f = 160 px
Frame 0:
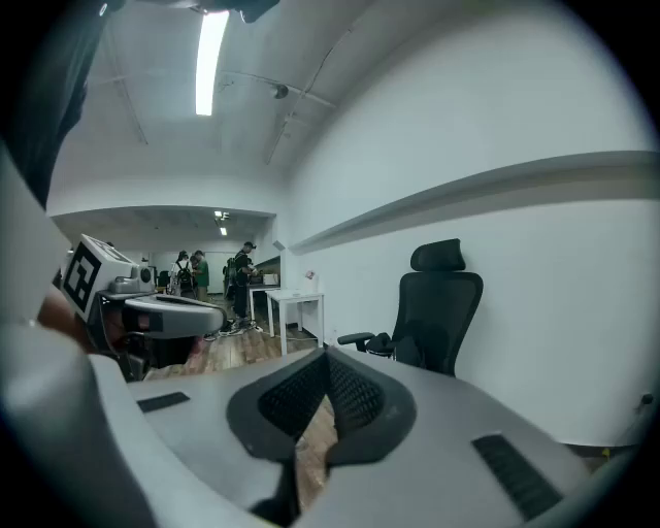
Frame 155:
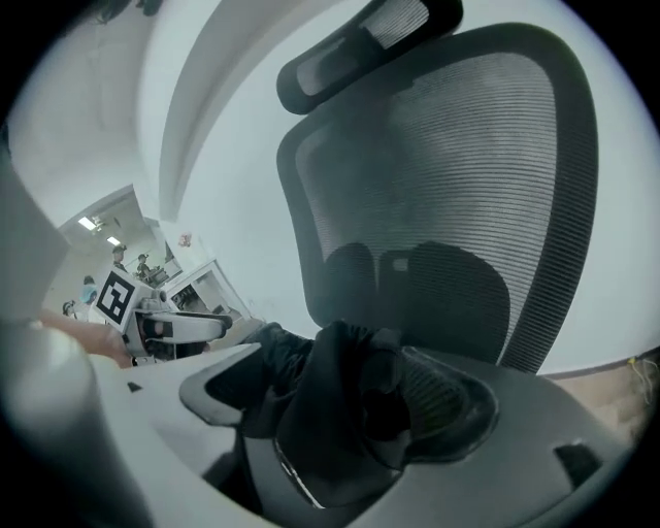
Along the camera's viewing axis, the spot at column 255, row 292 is 97.5 centimetres out.
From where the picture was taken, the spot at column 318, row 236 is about 32.1 centimetres away.
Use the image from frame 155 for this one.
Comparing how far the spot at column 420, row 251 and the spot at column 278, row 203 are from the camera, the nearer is the spot at column 420, row 251.
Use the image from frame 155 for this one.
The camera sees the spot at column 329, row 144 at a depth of 24.7 centimetres.
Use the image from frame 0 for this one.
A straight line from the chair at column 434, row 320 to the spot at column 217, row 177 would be 347.2 centimetres long.
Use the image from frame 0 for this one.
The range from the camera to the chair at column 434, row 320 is 70.4 centimetres.
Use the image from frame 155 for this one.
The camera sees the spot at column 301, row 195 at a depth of 33.1 centimetres.
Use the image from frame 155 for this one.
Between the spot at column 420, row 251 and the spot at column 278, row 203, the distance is 44.8 centimetres.
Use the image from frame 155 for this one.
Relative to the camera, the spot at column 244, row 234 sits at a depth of 67.8 centimetres.
